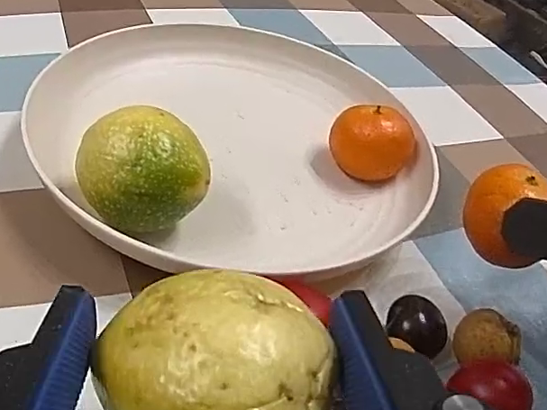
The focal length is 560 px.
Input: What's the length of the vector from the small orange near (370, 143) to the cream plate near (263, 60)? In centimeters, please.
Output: 13.2 centimeters
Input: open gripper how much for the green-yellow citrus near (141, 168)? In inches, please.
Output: 2.3 inches
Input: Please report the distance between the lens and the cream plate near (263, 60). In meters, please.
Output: 0.411 meters
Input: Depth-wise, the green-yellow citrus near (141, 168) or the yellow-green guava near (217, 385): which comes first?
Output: the yellow-green guava
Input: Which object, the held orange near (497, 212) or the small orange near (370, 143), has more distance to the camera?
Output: the small orange
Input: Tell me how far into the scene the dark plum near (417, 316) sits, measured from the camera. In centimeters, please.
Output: 22.1 centimeters
